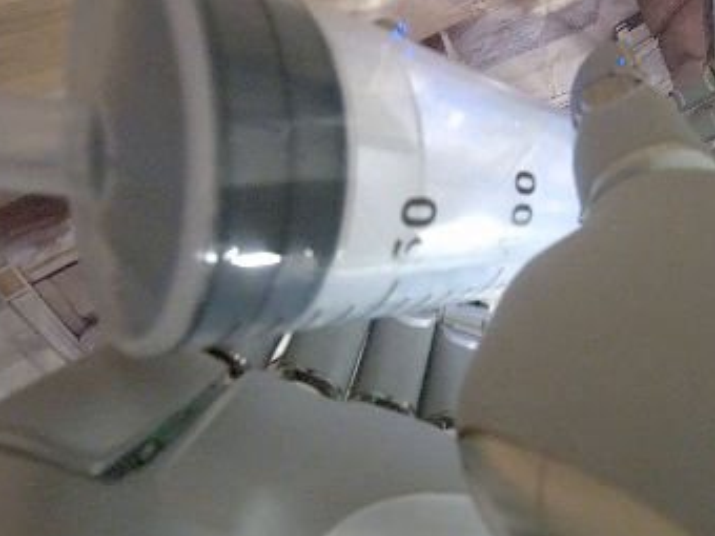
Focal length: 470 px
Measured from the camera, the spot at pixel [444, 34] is 684mm away.
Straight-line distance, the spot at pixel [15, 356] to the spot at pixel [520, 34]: 739mm.
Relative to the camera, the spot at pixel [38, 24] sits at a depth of 376mm.
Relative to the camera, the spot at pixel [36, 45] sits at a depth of 403mm.
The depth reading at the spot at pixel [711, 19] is 813mm.
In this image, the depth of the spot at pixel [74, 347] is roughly 475mm.
